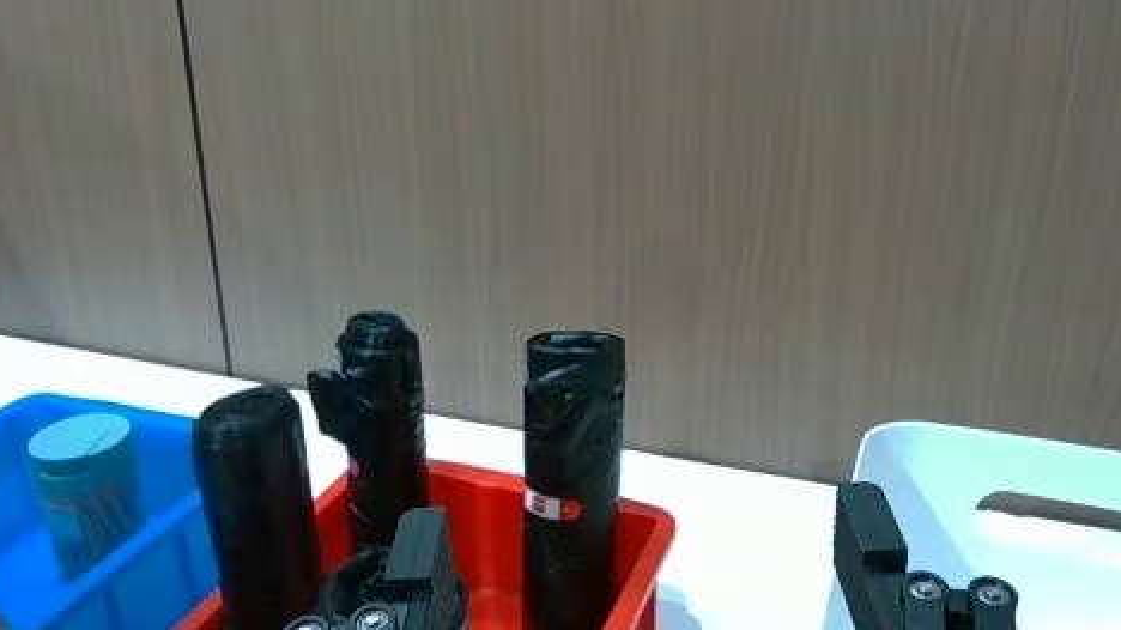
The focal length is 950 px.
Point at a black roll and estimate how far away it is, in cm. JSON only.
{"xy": [573, 389], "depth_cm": 41.3}
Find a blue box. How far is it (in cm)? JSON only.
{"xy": [89, 624], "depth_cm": 40.7}
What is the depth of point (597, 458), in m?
0.424
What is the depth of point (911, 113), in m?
0.531
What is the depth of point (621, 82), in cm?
57.6
